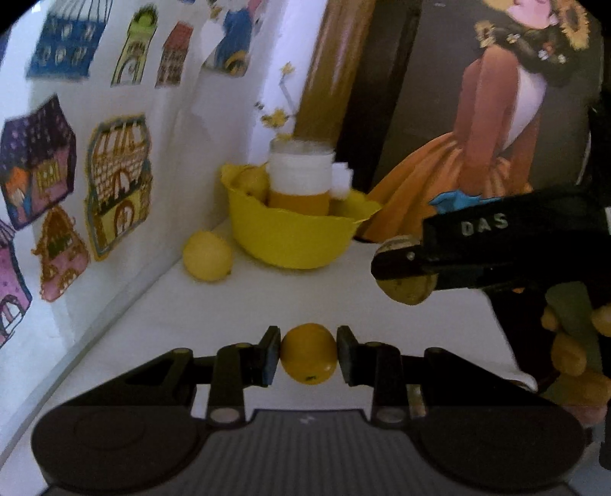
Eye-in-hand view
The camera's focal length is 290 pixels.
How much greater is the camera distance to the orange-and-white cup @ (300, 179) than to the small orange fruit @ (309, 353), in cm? 18
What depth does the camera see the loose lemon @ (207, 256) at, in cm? 30
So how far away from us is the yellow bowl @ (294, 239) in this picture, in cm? 33
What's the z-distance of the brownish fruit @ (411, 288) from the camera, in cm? 14
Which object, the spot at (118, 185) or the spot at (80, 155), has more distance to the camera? spot at (118, 185)
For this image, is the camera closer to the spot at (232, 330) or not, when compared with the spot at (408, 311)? yes
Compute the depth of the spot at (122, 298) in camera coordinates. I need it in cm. 23
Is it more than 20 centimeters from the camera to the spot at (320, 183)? yes
